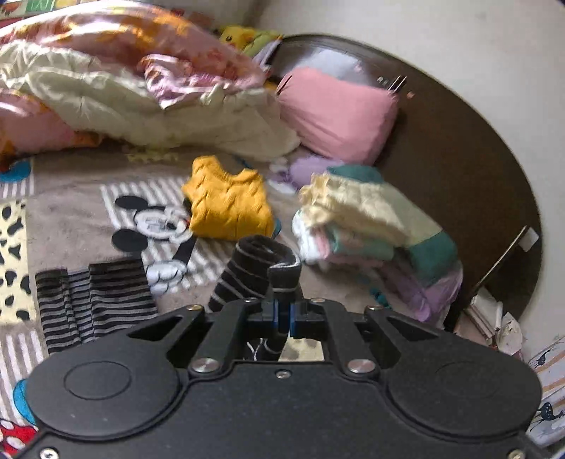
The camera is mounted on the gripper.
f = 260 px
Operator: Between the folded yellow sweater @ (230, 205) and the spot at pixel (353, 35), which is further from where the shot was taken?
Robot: the spot at pixel (353, 35)
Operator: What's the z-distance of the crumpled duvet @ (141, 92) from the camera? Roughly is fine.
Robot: 518 mm
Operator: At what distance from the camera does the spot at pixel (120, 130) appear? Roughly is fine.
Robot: 510 mm
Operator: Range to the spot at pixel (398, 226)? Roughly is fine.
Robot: 570 mm
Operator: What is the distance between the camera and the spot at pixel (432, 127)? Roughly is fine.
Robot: 828 mm
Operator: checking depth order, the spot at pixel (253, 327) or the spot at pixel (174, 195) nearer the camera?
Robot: the spot at pixel (253, 327)
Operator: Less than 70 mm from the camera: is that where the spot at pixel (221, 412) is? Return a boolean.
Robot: true
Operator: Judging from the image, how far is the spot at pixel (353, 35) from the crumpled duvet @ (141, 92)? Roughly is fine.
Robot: 1050 mm
